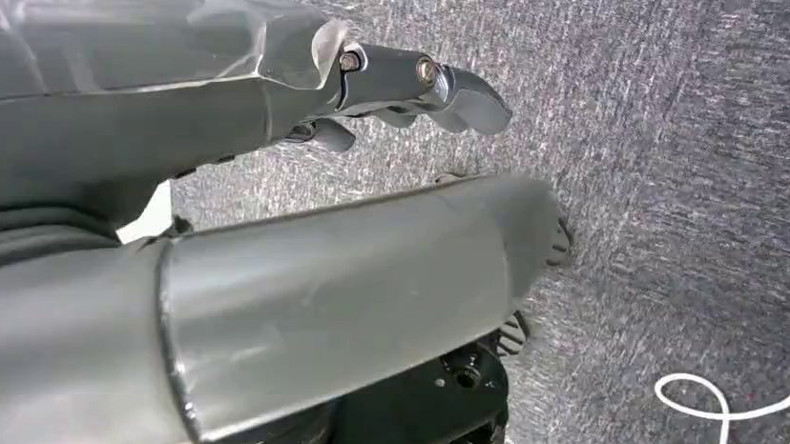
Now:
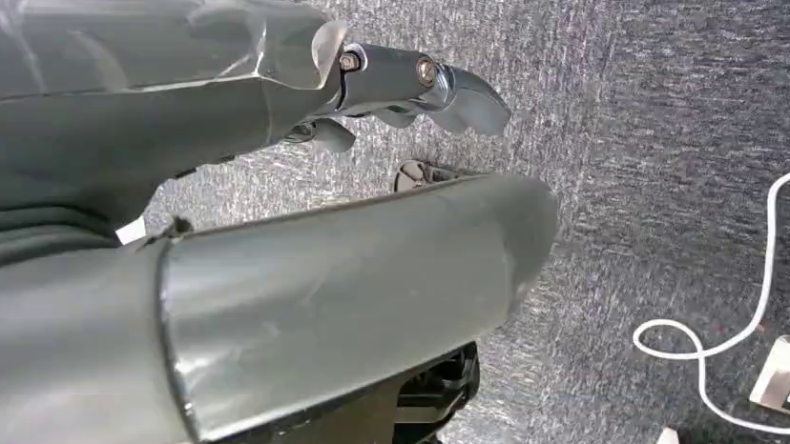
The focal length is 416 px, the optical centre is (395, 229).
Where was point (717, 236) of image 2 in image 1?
[764, 301]
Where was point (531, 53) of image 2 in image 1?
[592, 82]
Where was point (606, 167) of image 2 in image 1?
[654, 211]
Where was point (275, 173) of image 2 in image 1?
[306, 165]
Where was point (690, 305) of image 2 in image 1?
[722, 365]
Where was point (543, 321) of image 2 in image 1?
[562, 354]
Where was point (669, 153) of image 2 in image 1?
[726, 207]
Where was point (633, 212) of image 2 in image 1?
[675, 262]
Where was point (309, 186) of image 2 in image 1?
[339, 182]
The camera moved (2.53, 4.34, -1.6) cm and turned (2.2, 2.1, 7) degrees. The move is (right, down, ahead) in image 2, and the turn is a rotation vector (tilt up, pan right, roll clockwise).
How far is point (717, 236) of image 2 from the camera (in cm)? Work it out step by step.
Same point in image 1: (764, 301)
Lens distortion: small
With the camera's turn undone = (764, 301) rotated by (-2.2, -2.1, -7) degrees = (746, 271)
Shift in y = 271 - 236 = 35 px
Pixels from centre = 271 - 229 = 42 px
Depth = (focal length × move down - pixels from centre × move ahead) / shift = (416 × 4.34 - 42 × (-1.6)) / 35 = (1805.44 - (-67.2)) / 35 = 1872.64 / 35 = 53.5 cm
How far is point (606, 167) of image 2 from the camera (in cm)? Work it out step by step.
Same point in image 1: (654, 211)
Lens distortion: small
With the camera's turn undone = (654, 211) rotated by (-2.2, -2.1, -7) degrees = (630, 197)
Shift in y = 197 - 167 = 30 px
Pixels from centre = 197 - 229 = -32 px
Depth = (focal length × move down - pixels from centre × move ahead) / shift = (416 × 4.34 - (-32) × (-1.6)) / 30 = (1805.44 - 51.2) / 30 = 1754.24 / 30 = 58.5 cm
